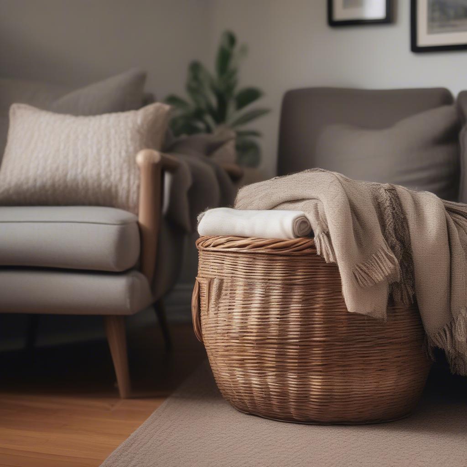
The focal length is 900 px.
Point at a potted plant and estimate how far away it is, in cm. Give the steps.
Pixel: (220, 102)
Edge pixels: (222, 34), (239, 164)
Size in the image = sqrt((239 - 222)**2 + (164 - 34)**2) = 131 px
Physical size ~ 49.2 cm
Depth = focal length * physical size / size in the image = 900 * 49.2 / 131 = 338.0 cm
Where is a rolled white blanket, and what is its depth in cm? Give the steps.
Pixel: (254, 223)
Edge pixels: (198, 221), (310, 225)
Size in the image = sqrt((310 - 198)**2 + (225 - 221)**2) = 112 px
Physical size ~ 25.3 cm
Depth = focal length * physical size / size in the image = 900 * 25.3 / 112 = 203.3 cm
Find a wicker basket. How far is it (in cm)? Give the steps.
Pixel: (300, 337)
Edge pixels: (197, 277), (416, 402)
Size in the image = sqrt((416 - 197)**2 + (402 - 277)**2) = 252 px
Physical size ~ 56.3 cm
Depth = focal length * physical size / size in the image = 900 * 56.3 / 252 = 201.1 cm
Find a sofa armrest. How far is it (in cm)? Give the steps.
Pixel: (151, 204)
Edge pixels: (149, 282), (155, 151)
Size in the image = sqrt((155 - 149)**2 + (282 - 151)**2) = 131 px
Physical size ~ 34.0 cm
Depth = focal length * physical size / size in the image = 900 * 34.0 / 131 = 233.6 cm
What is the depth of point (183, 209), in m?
2.52
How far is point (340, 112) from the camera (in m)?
2.85
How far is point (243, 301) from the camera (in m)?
2.03
